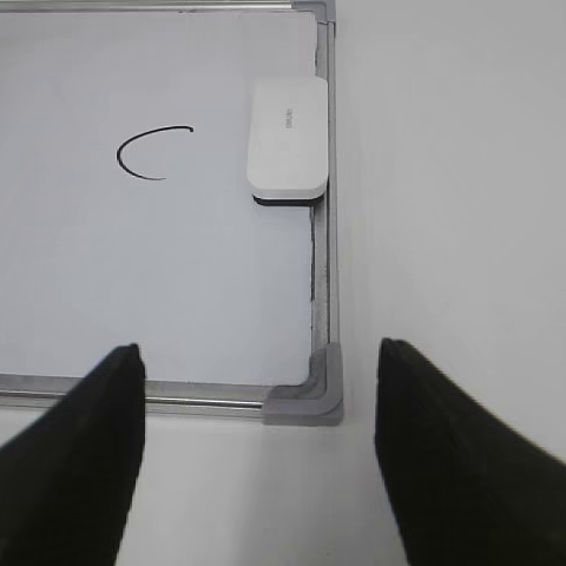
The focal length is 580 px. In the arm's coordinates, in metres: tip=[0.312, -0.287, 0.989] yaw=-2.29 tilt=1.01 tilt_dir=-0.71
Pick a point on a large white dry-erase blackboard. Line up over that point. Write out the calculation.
Large white dry-erase blackboard: at (39, 250)
Where the gripper would land: (259, 542)
Offset right in the image ≈ -0.156 m
Offset up in the image ≈ 0.197 m
Image right, in the arm's axes = (cos(yaw), sin(yaw)) = (cos(-2.29), sin(-2.29)) = (-0.659, -0.752)
Image up, in the arm's axes = (-sin(yaw), cos(yaw)) = (0.752, -0.659)
Move = offset right · image right + offset up · image up = -0.156 · (-0.659, -0.752) + 0.197 · (0.752, -0.659) = (0.251, -0.013) m
Target = tip + move = (0.312, -0.287) + (0.251, -0.013) = (0.563, -0.300) m
Length of the move = √(0.251² + (-0.013)²) = 0.251 m
Already lined up (within 0.02 m)? 0.251 ≥ 0.02, so no
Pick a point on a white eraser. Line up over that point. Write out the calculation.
White eraser: at (288, 147)
Where the gripper would land: (259, 542)
Offset right in the image ≈ 0.027 m
Offset up in the image ≈ 0.268 m
Image right, in the arm's axes = (cos(yaw), sin(yaw)) = (cos(-2.29), sin(-2.29)) = (-0.659, -0.752)
Image up, in the arm's axes = (-sin(yaw), cos(yaw)) = (0.752, -0.659)
Move = offset right · image right + offset up · image up = 0.027 · (-0.659, -0.752) + 0.268 · (0.752, -0.659) = (0.184, -0.197) m
Target = tip + move = (0.312, -0.287) + (0.184, -0.197) = (0.496, -0.484) m
Length of the move = √(0.184² + (-0.197)²) = 0.270 m
Already lined up (within 0.02 m)? 0.270 ≥ 0.02, so no
